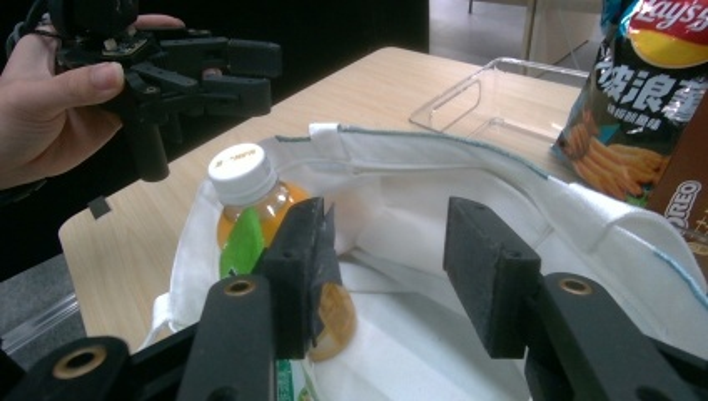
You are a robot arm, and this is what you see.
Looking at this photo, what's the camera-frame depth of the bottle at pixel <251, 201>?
The bottle at pixel <251, 201> sits about 0.177 meters away.
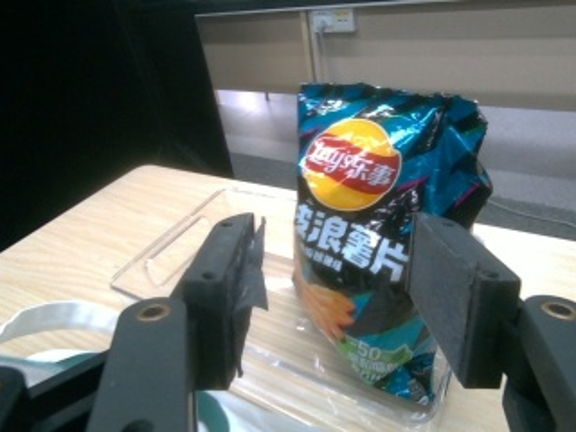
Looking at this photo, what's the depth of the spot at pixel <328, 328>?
The spot at pixel <328, 328> sits about 0.277 meters away.
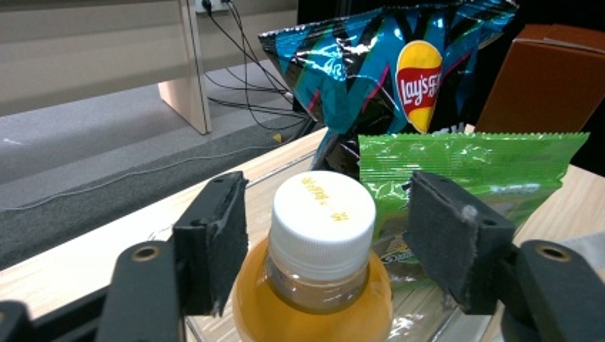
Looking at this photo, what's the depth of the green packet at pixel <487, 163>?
The green packet at pixel <487, 163> sits about 0.155 meters away.
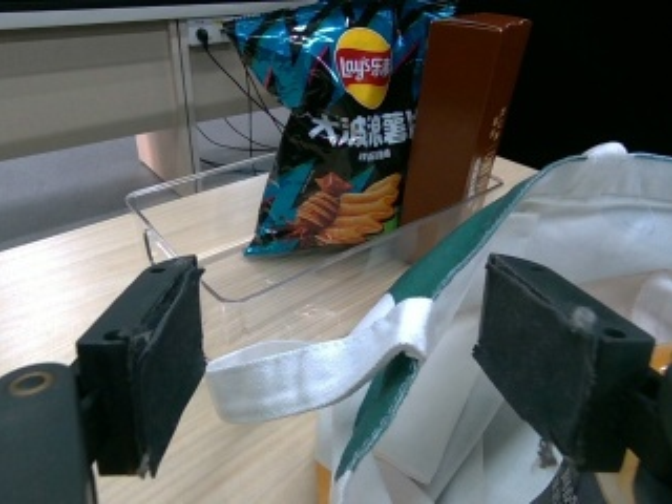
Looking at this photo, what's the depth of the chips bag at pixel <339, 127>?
The chips bag at pixel <339, 127> sits about 0.326 meters away.
